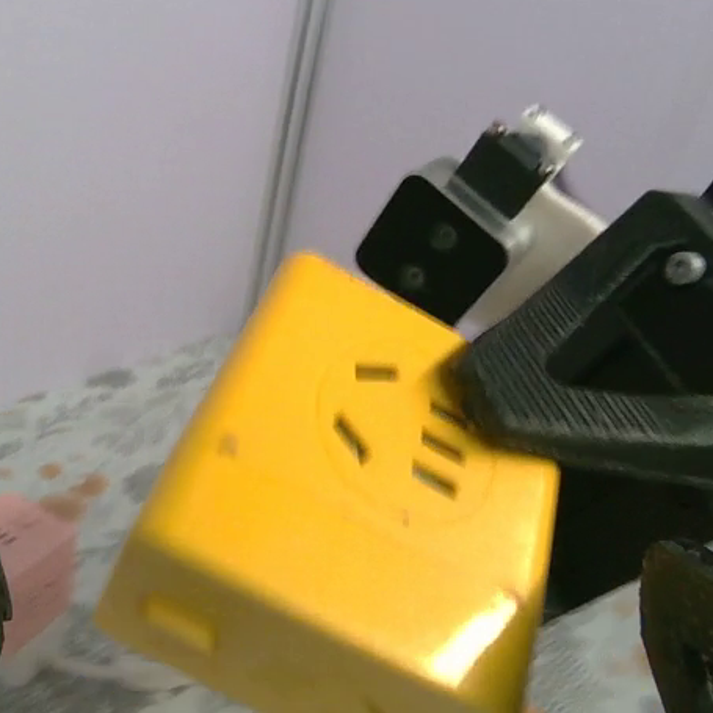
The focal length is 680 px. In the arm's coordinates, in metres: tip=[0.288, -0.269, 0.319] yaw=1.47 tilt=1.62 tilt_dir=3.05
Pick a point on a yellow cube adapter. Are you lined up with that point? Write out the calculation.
Yellow cube adapter: at (328, 579)
Spot straight below the gripper: (318, 583)
Error right in the image ≈ 0.001 m
Error up in the image ≈ -0.006 m
Image right, in the arm's axes = (cos(yaw), sin(yaw)) = (cos(1.47), sin(1.47)) = (0.101, 0.995)
Image up, in the arm's axes = (-sin(yaw), cos(yaw)) = (-0.995, 0.101)
Move = error right · image right + error up · image up = 0.001 · (0.101, 0.995) + (-0.006) · (-0.995, 0.101) = (0.006, 0.000) m
New position = tip + move = (0.288, -0.269) + (0.006, 0.000) = (0.294, -0.269) m
Length of the move = √(0.006² + 0.000²) = 0.006 m
Lined up (within 0.02 m)? 0.006 < 0.02, so yes
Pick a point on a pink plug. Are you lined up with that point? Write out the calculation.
Pink plug: at (10, 524)
Spot straight below the gripper: (318, 583)
Error right in the image ≈ -0.139 m
Error up in the image ≈ 0.250 m
Image right, in the arm's axes = (cos(yaw), sin(yaw)) = (cos(1.47), sin(1.47)) = (0.101, 0.995)
Image up, in the arm's axes = (-sin(yaw), cos(yaw)) = (-0.995, 0.101)
Move = error right · image right + error up · image up = -0.139 · (0.101, 0.995) + 0.250 · (-0.995, 0.101) = (-0.263, -0.113) m
New position = tip + move = (0.288, -0.269) + (-0.263, -0.113) = (0.025, -0.382) m
Length of the move = √((-0.263)² + (-0.113)²) = 0.286 m
Lined up (within 0.02 m)? 0.286 ≥ 0.02, so no
